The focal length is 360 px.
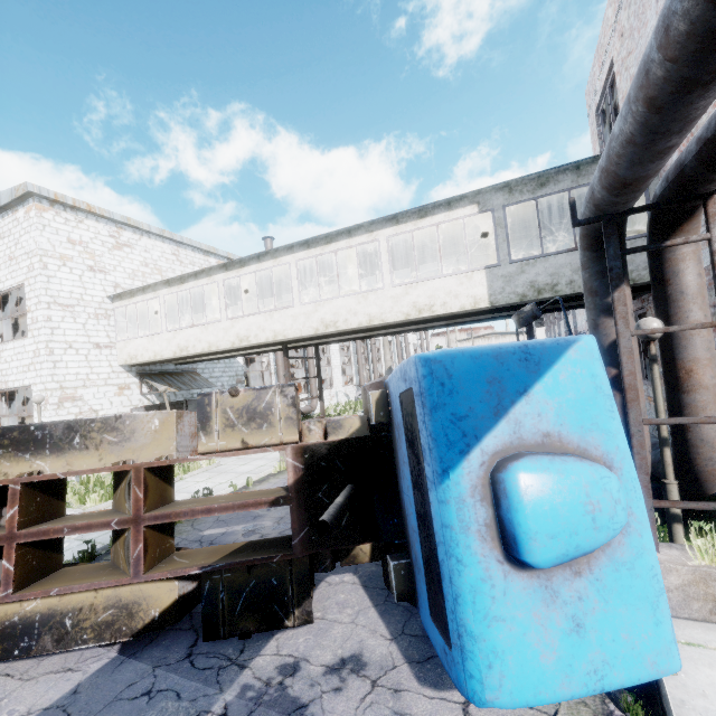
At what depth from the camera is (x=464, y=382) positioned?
121 inches

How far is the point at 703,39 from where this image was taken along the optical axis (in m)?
2.05

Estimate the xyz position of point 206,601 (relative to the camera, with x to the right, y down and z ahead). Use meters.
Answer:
(-1.92, 3.08, 4.53)

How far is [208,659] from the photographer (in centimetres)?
418

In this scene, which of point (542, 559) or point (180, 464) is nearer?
point (542, 559)

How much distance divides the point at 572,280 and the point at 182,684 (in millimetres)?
10059

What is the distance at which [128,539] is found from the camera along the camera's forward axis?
4.55 metres

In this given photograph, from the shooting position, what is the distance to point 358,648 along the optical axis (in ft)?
13.5

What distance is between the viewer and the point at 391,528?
475 cm

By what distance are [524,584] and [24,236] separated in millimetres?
19181

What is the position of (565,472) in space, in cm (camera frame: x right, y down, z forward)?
(158, 87, 272)

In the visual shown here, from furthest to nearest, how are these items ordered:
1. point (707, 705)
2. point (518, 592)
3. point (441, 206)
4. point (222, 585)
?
point (441, 206) → point (222, 585) → point (707, 705) → point (518, 592)

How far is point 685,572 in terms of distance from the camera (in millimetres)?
4039

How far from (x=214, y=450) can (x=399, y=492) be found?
8.51ft

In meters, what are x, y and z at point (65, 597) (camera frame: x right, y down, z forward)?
(-3.63, 2.98, 4.45)

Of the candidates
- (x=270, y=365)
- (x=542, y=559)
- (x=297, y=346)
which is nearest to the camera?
(x=542, y=559)

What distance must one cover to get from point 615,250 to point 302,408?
23.4 metres

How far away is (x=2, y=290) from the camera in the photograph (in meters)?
14.6

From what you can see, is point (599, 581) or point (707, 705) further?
point (707, 705)

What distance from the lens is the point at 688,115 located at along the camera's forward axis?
105 inches

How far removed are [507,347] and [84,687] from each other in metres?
5.79

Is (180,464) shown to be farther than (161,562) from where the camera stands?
Yes

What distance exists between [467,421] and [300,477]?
2.69m
